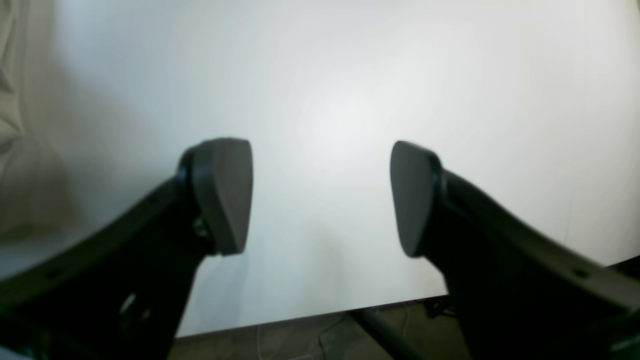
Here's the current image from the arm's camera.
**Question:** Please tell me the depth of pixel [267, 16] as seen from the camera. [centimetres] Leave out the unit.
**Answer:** 19.5

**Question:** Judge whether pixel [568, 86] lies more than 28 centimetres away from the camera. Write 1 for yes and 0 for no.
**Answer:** 1

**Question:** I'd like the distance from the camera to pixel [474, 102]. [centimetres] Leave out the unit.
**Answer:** 30.2

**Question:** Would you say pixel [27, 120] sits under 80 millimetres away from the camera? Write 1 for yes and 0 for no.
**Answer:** 0

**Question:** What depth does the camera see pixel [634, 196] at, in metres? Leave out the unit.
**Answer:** 0.509

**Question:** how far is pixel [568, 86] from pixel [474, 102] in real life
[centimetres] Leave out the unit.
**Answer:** 21.1

